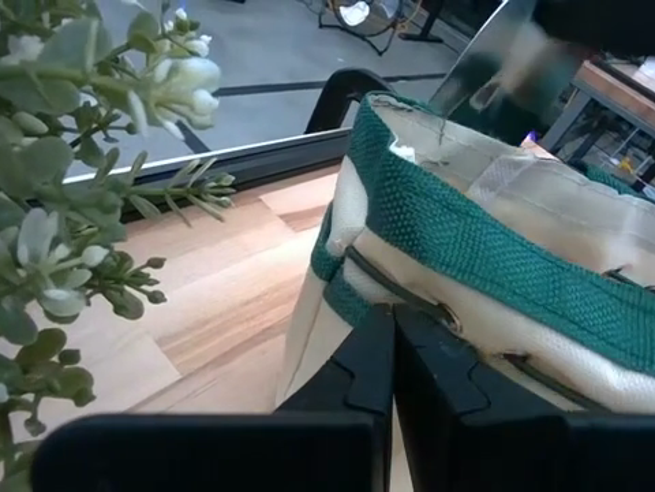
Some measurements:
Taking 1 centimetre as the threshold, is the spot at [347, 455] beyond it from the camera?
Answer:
Yes
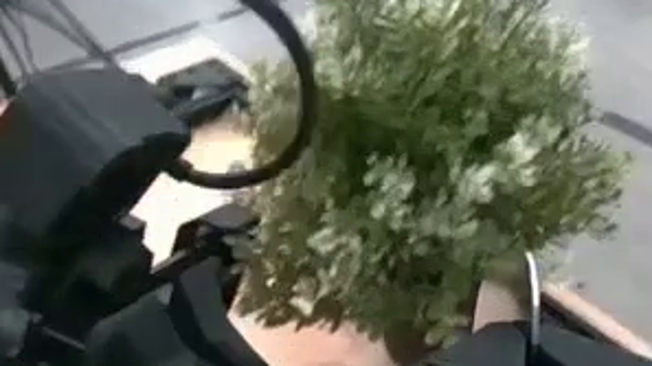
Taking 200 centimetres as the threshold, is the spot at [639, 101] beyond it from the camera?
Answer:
Yes
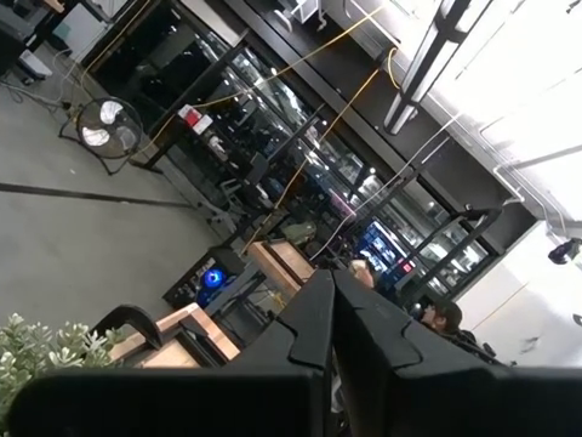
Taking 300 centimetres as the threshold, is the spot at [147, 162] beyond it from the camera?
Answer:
Yes
